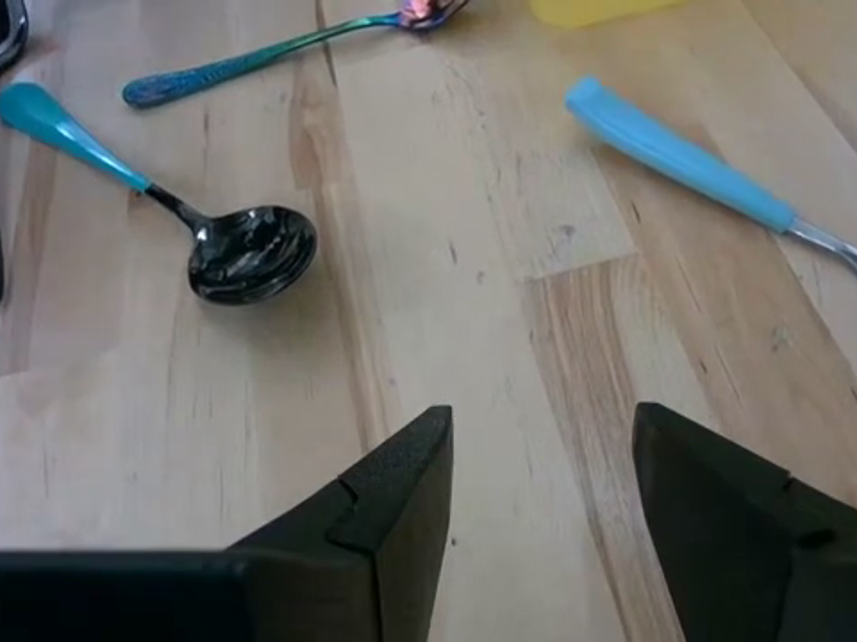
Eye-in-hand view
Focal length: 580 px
how far is the iridescent spoon at pixel <156, 90> in front of gripper along the direction its pointing
In mm, please. Number only. -> 169
Robot, how far are your fingertips from the blue-handled spoon at pixel <256, 246>? In mm, please. Number only. -> 122
Relative to the gripper's current aim, how far over and up or down is the iridescent spoon at pixel <156, 90>? In mm, please. -> left by 155, then up by 67
